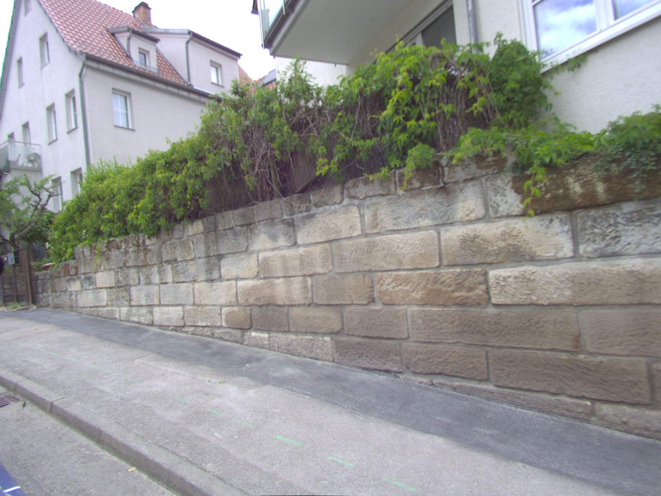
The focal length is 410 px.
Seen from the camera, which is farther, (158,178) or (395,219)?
(158,178)

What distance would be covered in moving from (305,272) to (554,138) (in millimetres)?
2578

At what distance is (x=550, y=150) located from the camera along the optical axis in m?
2.97

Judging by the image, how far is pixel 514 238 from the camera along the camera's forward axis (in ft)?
10.4

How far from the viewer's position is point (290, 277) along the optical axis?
4656 millimetres

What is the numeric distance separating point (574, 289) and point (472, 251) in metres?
0.73

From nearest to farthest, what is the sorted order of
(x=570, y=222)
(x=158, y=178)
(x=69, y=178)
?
1. (x=570, y=222)
2. (x=158, y=178)
3. (x=69, y=178)

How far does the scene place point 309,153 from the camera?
4.88 metres

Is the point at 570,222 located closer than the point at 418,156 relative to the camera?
Yes

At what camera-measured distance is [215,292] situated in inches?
218

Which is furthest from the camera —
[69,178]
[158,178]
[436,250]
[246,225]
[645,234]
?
[69,178]

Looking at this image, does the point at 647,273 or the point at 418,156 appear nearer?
the point at 647,273

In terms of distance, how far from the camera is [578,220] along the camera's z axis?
292cm

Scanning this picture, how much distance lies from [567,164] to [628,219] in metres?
0.51

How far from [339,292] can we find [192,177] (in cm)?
261

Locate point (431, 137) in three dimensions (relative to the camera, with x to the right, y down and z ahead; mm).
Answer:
(921, -989, 3848)

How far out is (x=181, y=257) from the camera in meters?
5.98

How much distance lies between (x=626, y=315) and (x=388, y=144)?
2.31 meters

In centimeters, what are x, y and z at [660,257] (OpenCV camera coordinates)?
(200, 5, 264)

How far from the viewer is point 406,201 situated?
371cm

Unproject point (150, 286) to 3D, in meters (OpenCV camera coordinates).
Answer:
(-2.89, 0.60, 6.45)

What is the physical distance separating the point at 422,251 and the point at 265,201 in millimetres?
2060

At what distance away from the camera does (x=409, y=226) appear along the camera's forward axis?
3.70m
